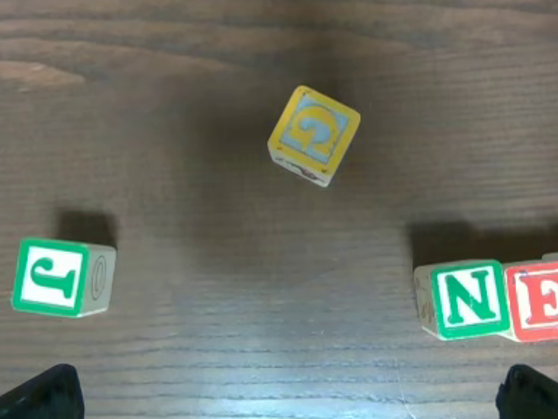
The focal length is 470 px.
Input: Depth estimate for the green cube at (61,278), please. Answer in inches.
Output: The camera is 7.7 inches from the green cube at (61,278).
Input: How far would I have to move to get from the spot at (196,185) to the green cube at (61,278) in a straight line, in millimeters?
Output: roughly 72 millimeters
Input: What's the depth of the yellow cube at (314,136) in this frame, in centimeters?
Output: I'd say 19.7 centimeters.
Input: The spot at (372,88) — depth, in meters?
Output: Estimated at 0.229 meters.
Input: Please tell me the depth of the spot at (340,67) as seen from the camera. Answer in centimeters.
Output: That's 23.1 centimeters.
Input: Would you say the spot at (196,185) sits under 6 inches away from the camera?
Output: no
